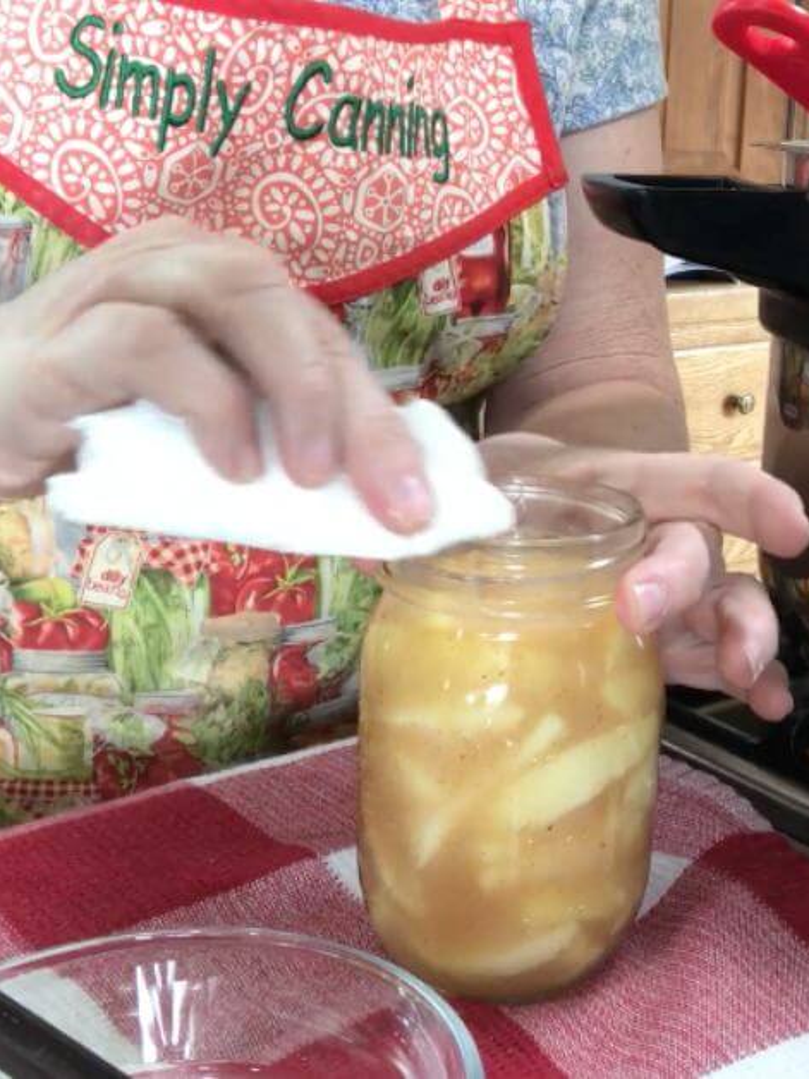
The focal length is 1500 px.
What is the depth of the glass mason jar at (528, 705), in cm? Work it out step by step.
Edge pixels: (512, 473), (499, 1002)
Actual size: about 14.6 cm
Apparent size = sqrt((512 - 499)^2 + (1002 - 473)^2) = 529 px
Distance = focal length * actual size / apparent size = 1500 * 14.6 / 529 = 41.4 cm
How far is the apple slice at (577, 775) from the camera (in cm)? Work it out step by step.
Edge pixels: (501, 796), (655, 764)
Actual size: about 4.3 cm
Apparent size = sqrt((655 - 501)^2 + (796 - 764)^2) = 157 px
Distance = focal length * actual size / apparent size = 1500 * 4.3 / 157 = 41.1 cm
